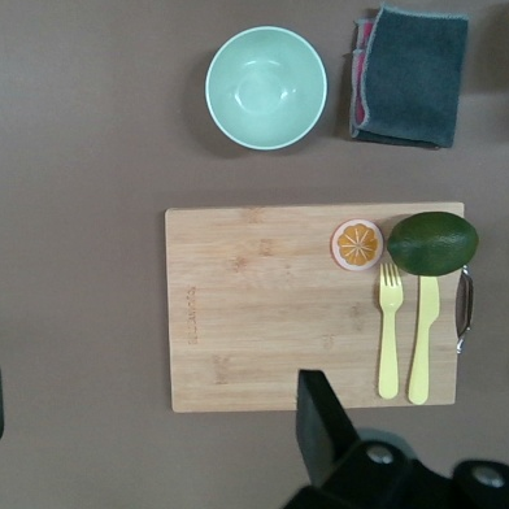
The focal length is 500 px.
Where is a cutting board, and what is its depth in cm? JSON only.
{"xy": [264, 307], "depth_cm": 56.6}
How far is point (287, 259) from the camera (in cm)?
55.9
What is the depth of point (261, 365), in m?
0.576
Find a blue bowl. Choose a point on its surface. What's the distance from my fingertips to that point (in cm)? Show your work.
Where the fingertips would meet: at (154, 382), depth ≈ 16.4 cm
Blue bowl: at (266, 74), depth ≈ 53.3 cm
Forward = object depth - fingertip depth = 53.3 - 16.4 = 36.9 cm
Right of the fingertips ≈ 9.5 cm
Down from the fingertips ≈ -19.2 cm
Straight-line distance = √(forward² + right² + down²) = √(36.9² + 9.5² + (-19.2)²) = 42.7 cm
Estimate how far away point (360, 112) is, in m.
0.524
